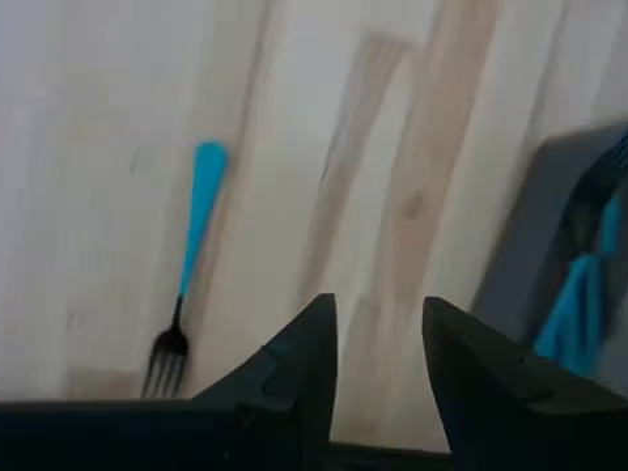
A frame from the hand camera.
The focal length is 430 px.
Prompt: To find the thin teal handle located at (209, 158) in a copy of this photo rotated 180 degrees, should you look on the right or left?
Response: Right

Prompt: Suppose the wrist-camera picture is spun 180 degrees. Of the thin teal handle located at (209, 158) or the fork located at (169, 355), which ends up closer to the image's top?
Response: The fork

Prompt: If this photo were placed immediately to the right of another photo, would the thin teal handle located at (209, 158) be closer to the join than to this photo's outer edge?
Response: Yes

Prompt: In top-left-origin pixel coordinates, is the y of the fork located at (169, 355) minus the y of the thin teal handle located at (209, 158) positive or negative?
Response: Positive

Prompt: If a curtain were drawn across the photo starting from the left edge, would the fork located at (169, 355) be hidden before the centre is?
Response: Yes

